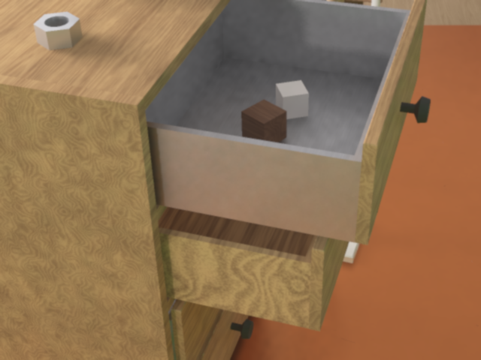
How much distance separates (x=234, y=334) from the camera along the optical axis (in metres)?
1.125

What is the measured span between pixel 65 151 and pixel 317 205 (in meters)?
0.242

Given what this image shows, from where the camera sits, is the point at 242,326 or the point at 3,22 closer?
the point at 3,22

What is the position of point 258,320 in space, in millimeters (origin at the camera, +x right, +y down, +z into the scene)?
(28, 212, 1204)

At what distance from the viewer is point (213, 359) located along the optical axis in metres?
1.042

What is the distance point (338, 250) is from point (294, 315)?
0.086 meters

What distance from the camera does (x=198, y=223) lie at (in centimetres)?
96.0

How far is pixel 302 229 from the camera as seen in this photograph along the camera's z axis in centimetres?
74.9

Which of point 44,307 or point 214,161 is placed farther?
point 44,307

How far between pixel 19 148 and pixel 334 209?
0.306 meters

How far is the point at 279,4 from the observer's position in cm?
95.1

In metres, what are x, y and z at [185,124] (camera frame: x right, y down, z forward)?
(-0.062, -0.062, 0.897)

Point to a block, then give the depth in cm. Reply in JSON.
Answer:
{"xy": [292, 98], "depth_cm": 88.6}

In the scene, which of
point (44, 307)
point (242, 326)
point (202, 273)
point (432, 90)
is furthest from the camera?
point (432, 90)

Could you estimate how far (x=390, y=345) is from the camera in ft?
3.803

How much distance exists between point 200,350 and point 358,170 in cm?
40.7

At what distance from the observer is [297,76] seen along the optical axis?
38.41 inches

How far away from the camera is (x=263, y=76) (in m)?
0.979
